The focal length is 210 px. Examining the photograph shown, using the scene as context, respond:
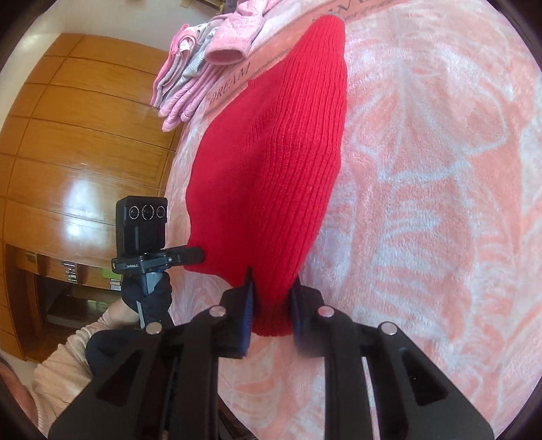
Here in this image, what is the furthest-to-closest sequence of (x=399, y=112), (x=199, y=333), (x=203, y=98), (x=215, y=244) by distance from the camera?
(x=203, y=98) > (x=215, y=244) > (x=399, y=112) > (x=199, y=333)

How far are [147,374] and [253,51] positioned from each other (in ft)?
1.823

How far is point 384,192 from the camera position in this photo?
135 mm

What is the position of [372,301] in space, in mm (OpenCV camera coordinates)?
(73, 59, 129)

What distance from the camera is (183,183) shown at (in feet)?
1.787

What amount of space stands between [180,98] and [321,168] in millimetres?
683

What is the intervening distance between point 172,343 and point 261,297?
0.210ft

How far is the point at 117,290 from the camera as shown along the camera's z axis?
1.593 meters

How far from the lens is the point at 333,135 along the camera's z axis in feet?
0.414

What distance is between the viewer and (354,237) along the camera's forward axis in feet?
0.492

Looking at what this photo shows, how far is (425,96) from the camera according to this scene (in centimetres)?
10.9

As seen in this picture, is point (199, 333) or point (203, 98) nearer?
point (199, 333)

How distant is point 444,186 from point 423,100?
0.073 m

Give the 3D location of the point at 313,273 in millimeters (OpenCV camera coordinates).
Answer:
(37, 47, 176)

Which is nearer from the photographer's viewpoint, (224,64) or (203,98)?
(224,64)

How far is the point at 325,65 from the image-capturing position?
135 mm

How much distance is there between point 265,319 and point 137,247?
8.19 inches

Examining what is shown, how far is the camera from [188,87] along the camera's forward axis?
53.8 cm

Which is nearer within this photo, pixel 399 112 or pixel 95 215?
pixel 399 112

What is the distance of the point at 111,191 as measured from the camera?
4.517ft

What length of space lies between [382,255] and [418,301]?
4.3 cm

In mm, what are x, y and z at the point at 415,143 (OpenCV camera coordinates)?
(106, -57, 119)

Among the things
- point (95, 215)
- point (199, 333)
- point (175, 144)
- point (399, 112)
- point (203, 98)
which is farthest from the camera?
point (175, 144)
